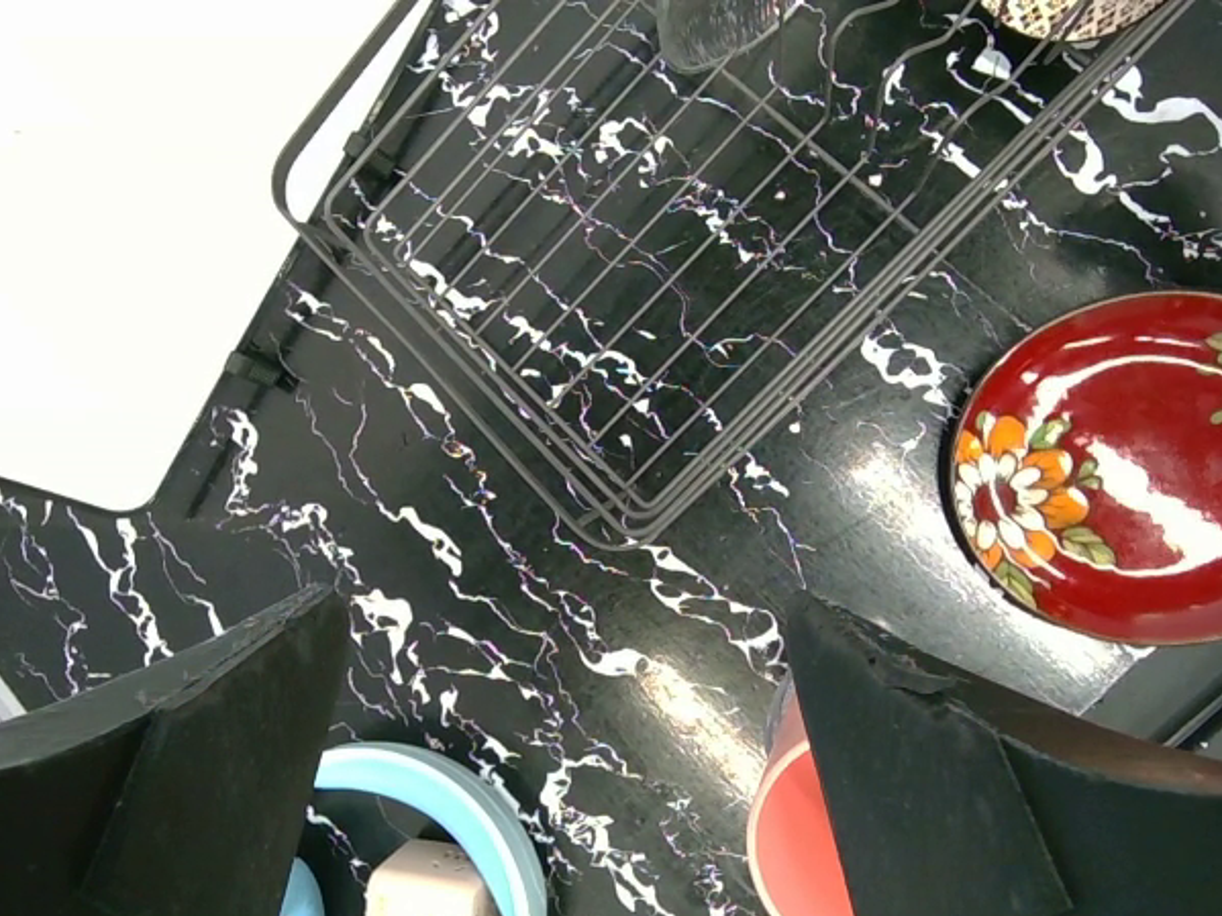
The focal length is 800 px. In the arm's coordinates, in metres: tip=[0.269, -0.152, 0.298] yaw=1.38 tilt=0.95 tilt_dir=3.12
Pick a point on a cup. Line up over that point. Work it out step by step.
Cup: pixel (810, 859)
Going straight down, the gripper lands at: (696, 566)
Gap right in the picture ≈ 0.050 m
Gap up in the picture ≈ -0.090 m
Picture right, in the arm's axes = (cos(yaw), sin(yaw)) = (cos(1.38), sin(1.38)) = (0.190, 0.982)
Picture up, in the arm's axes = (-sin(yaw), cos(yaw)) = (-0.982, 0.190)
Move = gap right · picture right + gap up · picture up = 0.050 · (0.190, 0.982) + (-0.090) · (-0.982, 0.190) = (0.098, 0.032) m
New position = tip + move = (0.269, -0.152) + (0.098, 0.032) = (0.367, -0.120) m
Length of the move = √(0.098² + 0.032²) = 0.103 m
Already lined up (within 0.02 m)? 0.103 ≥ 0.02, so no
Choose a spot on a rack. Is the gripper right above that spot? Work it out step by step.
Rack: pixel (739, 268)
Going straight down, the gripper lands at: (696, 566)
Gap right in the picture ≈ 0.024 m
Gap up in the picture ≈ 0.160 m
Picture right, in the arm's axes = (cos(yaw), sin(yaw)) = (cos(1.38), sin(1.38)) = (0.190, 0.982)
Picture up, in the arm's axes = (-sin(yaw), cos(yaw)) = (-0.982, 0.190)
Move = gap right · picture right + gap up · picture up = 0.024 · (0.190, 0.982) + 0.160 · (-0.982, 0.190) = (-0.153, 0.054) m
New position = tip + move = (0.269, -0.152) + (-0.153, 0.054) = (0.116, -0.098) m
Length of the move = √((-0.153)² + 0.054²) = 0.162 m
Lined up (within 0.02 m)? 0.162 ≥ 0.02, so no
